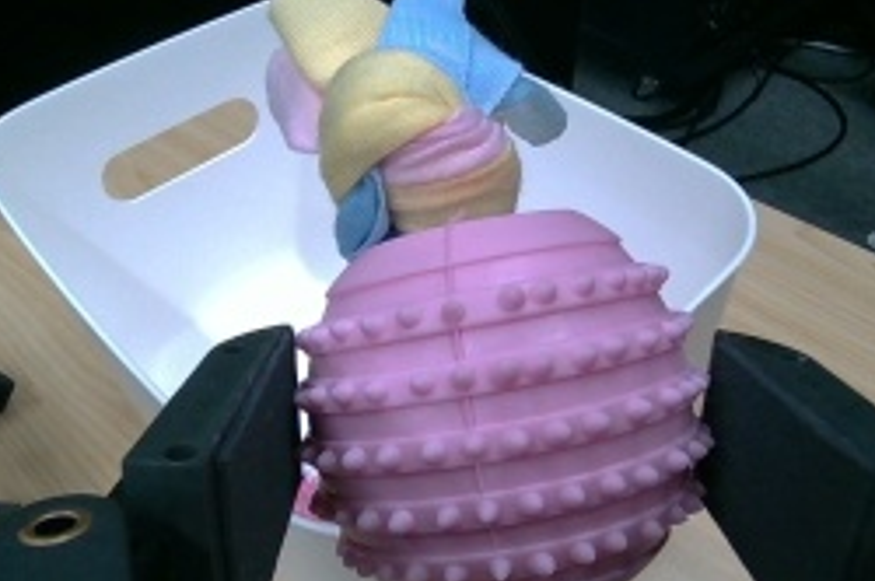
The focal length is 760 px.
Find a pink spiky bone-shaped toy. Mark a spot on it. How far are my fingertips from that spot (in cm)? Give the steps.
Where the fingertips would meet: pixel (499, 404), depth ≈ 11.2 cm
Pink spiky bone-shaped toy: pixel (505, 383), depth ≈ 8.1 cm
Forward = object depth - fingertip depth = 8.1 - 11.2 = -3.1 cm
Right of the fingertips ≈ -0.2 cm
Down from the fingertips ≈ -0.4 cm
Distance = √(forward² + right² + down²) = √((-3.1)² + (-0.2)² + (-0.4)²) = 3.1 cm
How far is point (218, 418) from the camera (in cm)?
7.6
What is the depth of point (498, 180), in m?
0.097
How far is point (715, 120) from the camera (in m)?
1.553
